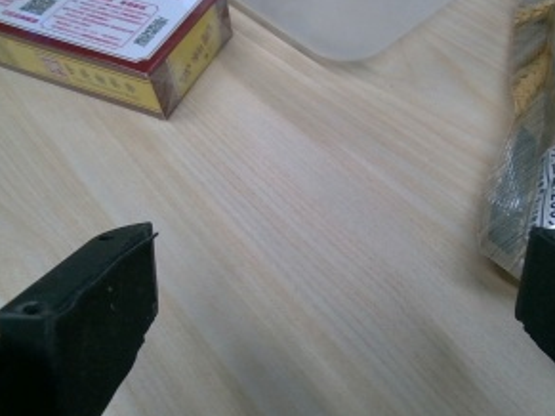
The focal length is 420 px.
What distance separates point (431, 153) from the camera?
6.0 in
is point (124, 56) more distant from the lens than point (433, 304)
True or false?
True
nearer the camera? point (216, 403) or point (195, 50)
Point (216, 403)
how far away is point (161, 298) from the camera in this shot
5.1 in
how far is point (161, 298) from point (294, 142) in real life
2.9 in
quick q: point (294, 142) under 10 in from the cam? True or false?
True
